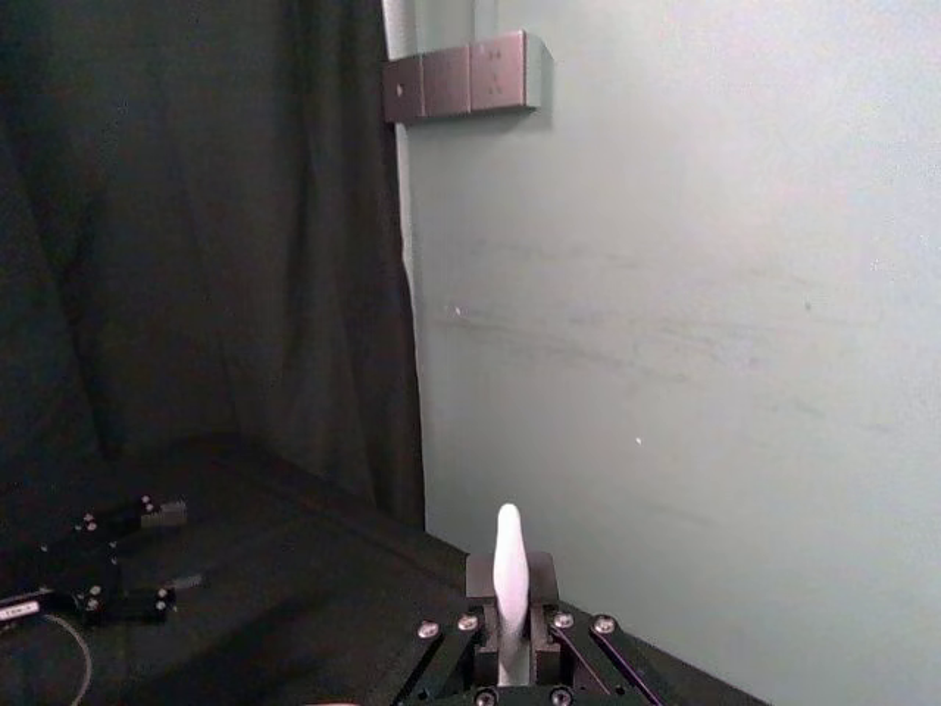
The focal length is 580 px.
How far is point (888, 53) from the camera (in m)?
0.539
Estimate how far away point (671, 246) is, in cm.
71.0
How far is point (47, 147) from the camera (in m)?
0.715
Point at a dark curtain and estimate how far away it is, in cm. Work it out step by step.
Position in the image: (193, 252)
Edges: (52, 278), (401, 246)
Apparent size = sqrt((401 - 52)^2 + (278 - 246)^2) = 350 px
True size: about 49.1 cm
Distance = focal length * true size / apparent size = 580 * 49.1 / 350 = 81.4 cm
